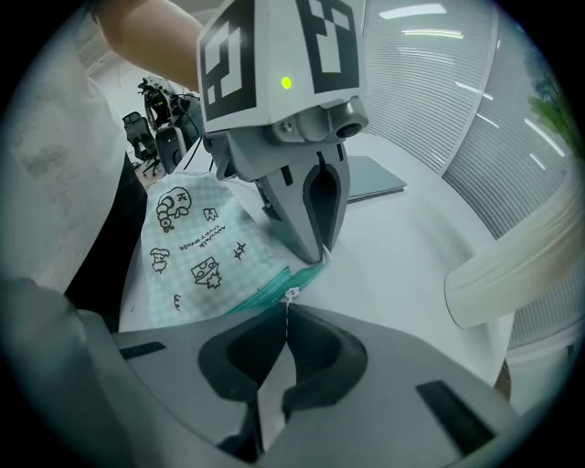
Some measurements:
(1) Is it the point at (233, 201) or the point at (273, 174) that's closer to the camera?
Solution: the point at (273, 174)
(2) What's the distance to the point at (308, 112) from the camera position?
Solution: approx. 8.4 centimetres
(3) what is distance of the point at (173, 254) to the camera
Solution: approx. 10.1 centimetres
(4) Along the viewing direction, how far away is the point at (293, 310)?
Solution: approx. 8.2 centimetres
(5) Say how far the point at (273, 174) is from the point at (308, 112).
Solution: approx. 5.5 centimetres
(6) The point at (401, 325) is how far from the camera?
Solution: approx. 10.5 centimetres
